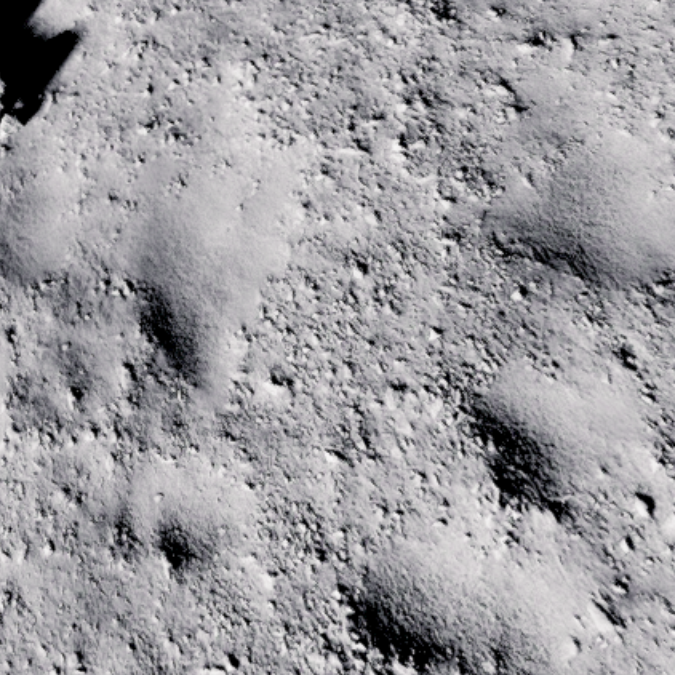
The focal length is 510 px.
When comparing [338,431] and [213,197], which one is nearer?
[338,431]

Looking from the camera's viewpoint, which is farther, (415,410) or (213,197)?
(213,197)

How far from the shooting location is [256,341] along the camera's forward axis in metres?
3.30

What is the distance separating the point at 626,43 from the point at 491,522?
9.68 feet

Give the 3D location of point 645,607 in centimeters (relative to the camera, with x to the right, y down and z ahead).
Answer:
(138, 121, 215)

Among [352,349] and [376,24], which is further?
[376,24]

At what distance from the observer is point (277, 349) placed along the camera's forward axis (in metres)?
3.22

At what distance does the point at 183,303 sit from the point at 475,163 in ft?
6.98

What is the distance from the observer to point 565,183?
2853 mm

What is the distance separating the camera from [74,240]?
408 cm

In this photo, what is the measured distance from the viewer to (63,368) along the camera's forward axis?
3.78 metres

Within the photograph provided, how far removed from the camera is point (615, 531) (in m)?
2.28

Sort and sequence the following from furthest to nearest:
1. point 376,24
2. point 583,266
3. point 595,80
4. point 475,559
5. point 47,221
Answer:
point 47,221 > point 376,24 > point 595,80 > point 583,266 > point 475,559

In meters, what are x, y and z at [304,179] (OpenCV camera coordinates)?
(-0.20, -1.06, 3.50)

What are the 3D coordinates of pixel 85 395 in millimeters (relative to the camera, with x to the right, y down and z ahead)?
(-1671, 394, 3659)

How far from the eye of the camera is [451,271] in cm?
293

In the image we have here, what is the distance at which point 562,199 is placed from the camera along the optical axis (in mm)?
2832

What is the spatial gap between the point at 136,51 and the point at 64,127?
855 mm

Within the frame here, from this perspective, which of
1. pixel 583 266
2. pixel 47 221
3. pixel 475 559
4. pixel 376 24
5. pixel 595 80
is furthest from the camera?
pixel 47 221

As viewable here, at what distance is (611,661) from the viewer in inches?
84.4

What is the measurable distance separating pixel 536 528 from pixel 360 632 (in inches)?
40.8

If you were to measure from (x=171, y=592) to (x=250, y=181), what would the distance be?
8.70 feet

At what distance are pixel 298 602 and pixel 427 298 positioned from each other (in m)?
1.80
